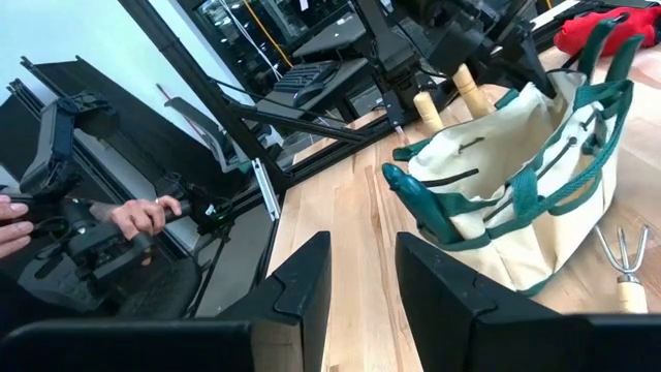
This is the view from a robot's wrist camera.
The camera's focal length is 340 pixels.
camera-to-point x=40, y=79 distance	2.261 meters
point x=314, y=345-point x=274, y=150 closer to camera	Point x=314, y=345
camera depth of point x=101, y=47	2.882 meters
